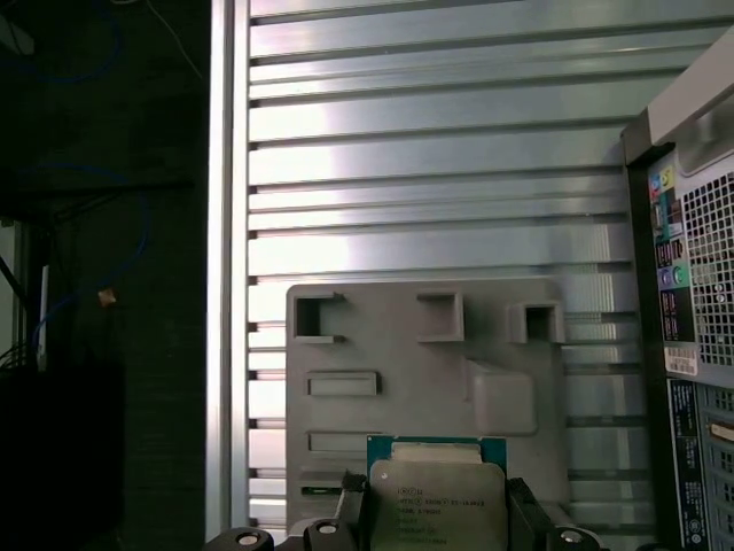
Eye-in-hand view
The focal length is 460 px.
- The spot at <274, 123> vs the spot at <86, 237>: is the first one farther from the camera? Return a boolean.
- false
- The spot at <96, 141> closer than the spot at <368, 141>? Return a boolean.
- false
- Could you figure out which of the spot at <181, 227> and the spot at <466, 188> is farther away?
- the spot at <181, 227>
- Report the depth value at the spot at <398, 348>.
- 362mm
